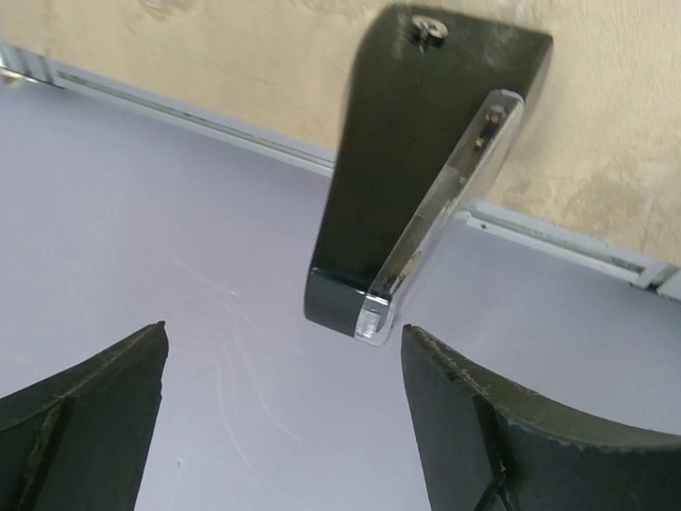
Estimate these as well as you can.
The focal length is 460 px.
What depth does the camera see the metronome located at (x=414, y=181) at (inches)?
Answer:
Along the camera's viewing axis, the metronome located at (x=414, y=181) is 8.1 inches out.
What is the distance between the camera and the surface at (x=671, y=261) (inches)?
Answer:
The camera sees the surface at (x=671, y=261) at a depth of 13.5 inches.
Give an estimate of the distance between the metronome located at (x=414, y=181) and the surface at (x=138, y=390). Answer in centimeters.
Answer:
The estimated distance from the surface at (x=138, y=390) to the metronome located at (x=414, y=181) is 14.1 centimeters.
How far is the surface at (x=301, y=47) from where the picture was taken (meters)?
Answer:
The surface at (x=301, y=47) appears at a camera distance of 0.328 meters.
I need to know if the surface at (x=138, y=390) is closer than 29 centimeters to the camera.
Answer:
Yes.
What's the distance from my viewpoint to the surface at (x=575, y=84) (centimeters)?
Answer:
The range from the camera to the surface at (x=575, y=84) is 28.3 centimeters.
